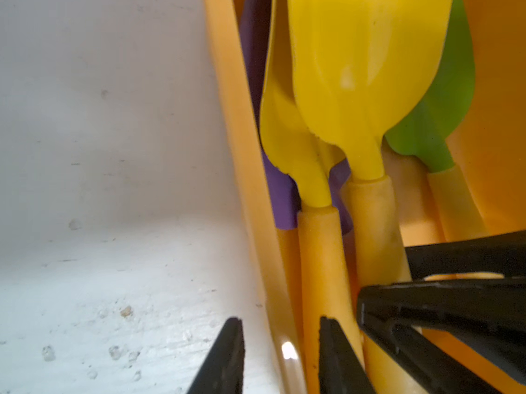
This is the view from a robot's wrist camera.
How much approach distance remains between the fingertips and the bright green pointed shovel at column 419, row 133 (inches)? Format: JSON
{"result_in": 3.6}
Shift the hand to face the bright green pointed shovel at column 419, row 133: how much over and up or down (inches)? Format: JSON Use signs: + is right and up.
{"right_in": 2.7, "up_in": 1.0}
